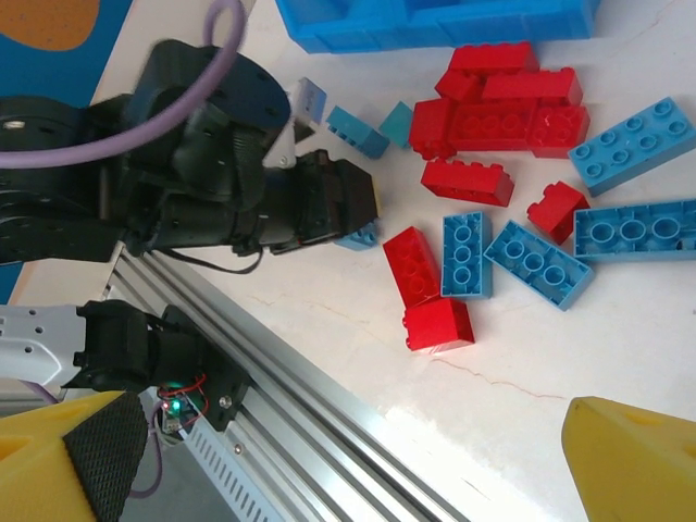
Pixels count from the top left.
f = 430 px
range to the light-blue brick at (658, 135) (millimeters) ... 261
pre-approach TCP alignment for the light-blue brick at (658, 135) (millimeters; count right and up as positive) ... (190, 24)
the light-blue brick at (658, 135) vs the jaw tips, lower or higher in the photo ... higher
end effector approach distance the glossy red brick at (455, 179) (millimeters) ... 254
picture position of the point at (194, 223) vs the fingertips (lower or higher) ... higher
